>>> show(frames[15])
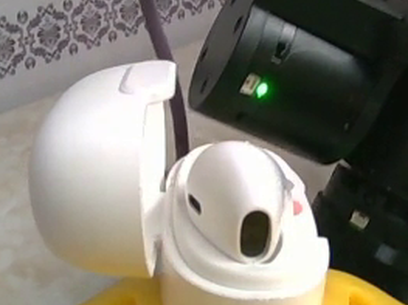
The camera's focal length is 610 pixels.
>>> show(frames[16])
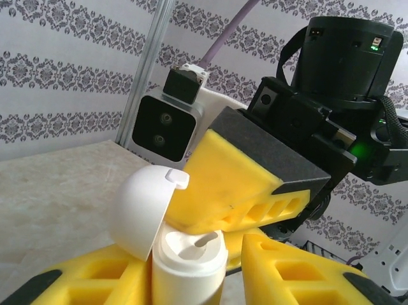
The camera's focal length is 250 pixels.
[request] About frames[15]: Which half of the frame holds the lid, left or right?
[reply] Left
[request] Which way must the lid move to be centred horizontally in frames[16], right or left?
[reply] Right
